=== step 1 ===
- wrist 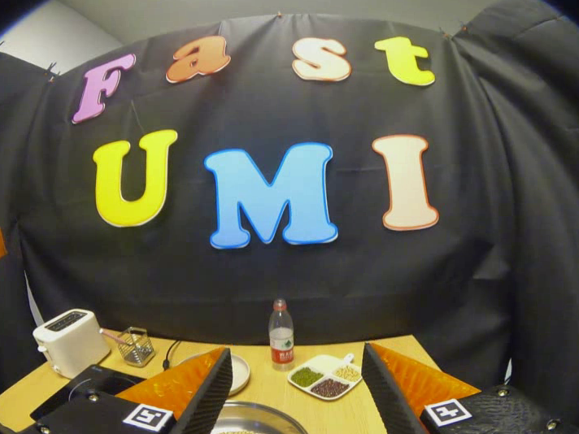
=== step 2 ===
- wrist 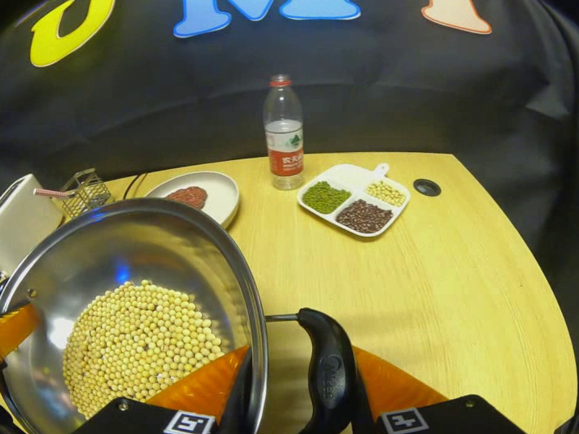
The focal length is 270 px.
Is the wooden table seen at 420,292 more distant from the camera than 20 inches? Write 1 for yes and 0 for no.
0
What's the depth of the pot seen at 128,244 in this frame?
About 8.0 inches.
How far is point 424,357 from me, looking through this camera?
That's 8.4 inches.
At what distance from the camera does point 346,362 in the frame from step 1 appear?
It's about 22.5 inches away.
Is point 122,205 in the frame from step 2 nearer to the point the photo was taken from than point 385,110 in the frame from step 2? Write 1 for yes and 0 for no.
1
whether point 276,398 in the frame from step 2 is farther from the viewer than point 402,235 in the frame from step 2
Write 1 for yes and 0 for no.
0
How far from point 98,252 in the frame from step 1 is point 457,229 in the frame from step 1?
Around 44.5 inches, point to point.
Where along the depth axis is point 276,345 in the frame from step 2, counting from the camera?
The depth is 9.8 inches.
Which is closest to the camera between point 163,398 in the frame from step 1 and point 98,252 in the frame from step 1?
Point 163,398 in the frame from step 1 sits closer.
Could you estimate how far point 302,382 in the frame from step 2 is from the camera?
Approximately 8.4 inches.
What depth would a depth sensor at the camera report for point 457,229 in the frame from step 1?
Around 25.9 inches.
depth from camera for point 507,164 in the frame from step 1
22.9 inches.
